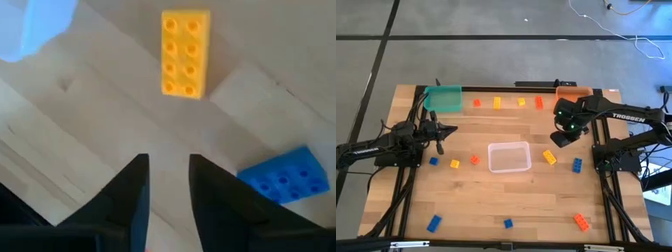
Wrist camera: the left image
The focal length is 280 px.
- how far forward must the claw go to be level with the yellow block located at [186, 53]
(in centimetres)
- 11.8 centimetres.
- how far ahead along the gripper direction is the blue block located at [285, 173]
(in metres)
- 0.106 metres.
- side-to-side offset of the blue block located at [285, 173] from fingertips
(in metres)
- 0.103 metres to the right.
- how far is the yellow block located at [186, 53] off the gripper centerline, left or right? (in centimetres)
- 1.8 centimetres to the right.
